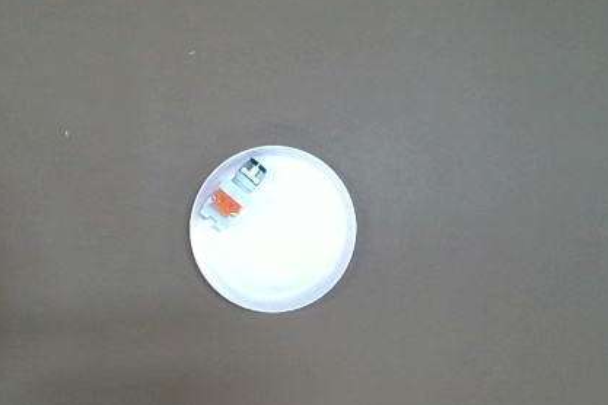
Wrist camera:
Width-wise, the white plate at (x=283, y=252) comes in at 18 centimeters.
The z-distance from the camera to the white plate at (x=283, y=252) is 64 centimeters.
